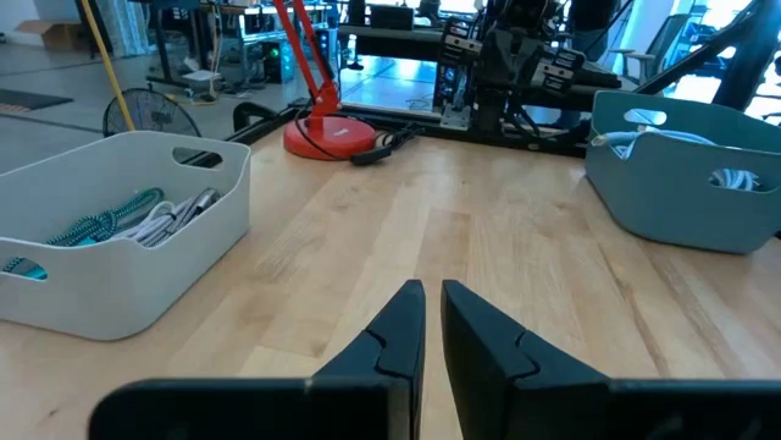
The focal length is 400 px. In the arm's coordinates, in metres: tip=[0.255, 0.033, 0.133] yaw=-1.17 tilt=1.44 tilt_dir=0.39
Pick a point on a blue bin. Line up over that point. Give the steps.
Blue bin: pixel (668, 205)
Going straight down, the gripper lands: below the image
Error right in the image ~ 0.298 m
Error up in the image ~ 0.307 m
Image right, in the arm's axes = (cos(yaw), sin(yaw)) = (cos(-1.17), sin(-1.17)) = (0.390, -0.921)
Image up, in the arm's axes = (-sin(yaw), cos(yaw)) = (0.921, 0.390)
Move = error right * image right + error up * image up = 0.298 * (0.390, -0.921) + 0.307 * (0.921, 0.390) = (0.399, -0.155) m
Target = tip + move = (0.255, 0.033) + (0.399, -0.155) = (0.654, -0.122) m
Distance to move = sqrt(0.399**2 + (-0.155)**2) = 0.428 m
Already lined up (within 0.02 m)? 0.428 >= 0.02, so no
